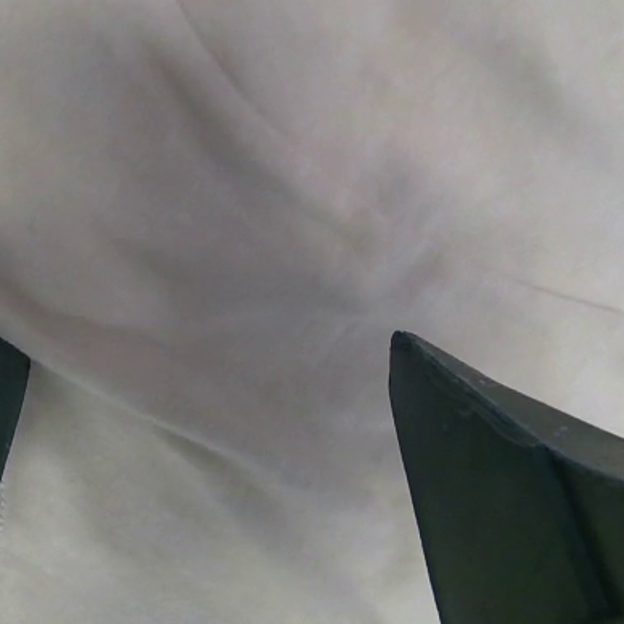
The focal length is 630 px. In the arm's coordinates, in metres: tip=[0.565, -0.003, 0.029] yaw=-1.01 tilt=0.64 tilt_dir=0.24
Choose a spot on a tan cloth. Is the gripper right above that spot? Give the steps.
Tan cloth: at (195, 135)
Where the gripper would land: (199, 329)
Error right in the picture: about -0.001 m
Error up in the picture: about 0.047 m
Picture right, in the arm's axes = (cos(yaw), sin(yaw)) = (cos(-1.01), sin(-1.01)) = (0.532, -0.847)
Picture up, in the arm's axes = (-sin(yaw), cos(yaw)) = (0.847, 0.532)
Move = error right * picture right + error up * picture up = -0.001 * (0.532, -0.847) + 0.047 * (0.847, 0.532) = (0.039, 0.026) m
Goal = tip + move = (0.565, -0.003) + (0.039, 0.026) = (0.604, 0.023) m
Length of the move = sqrt(0.039^2 + 0.026^2) = 0.047 m
Lined up (within 0.02 m)? 0.047 >= 0.02, so no
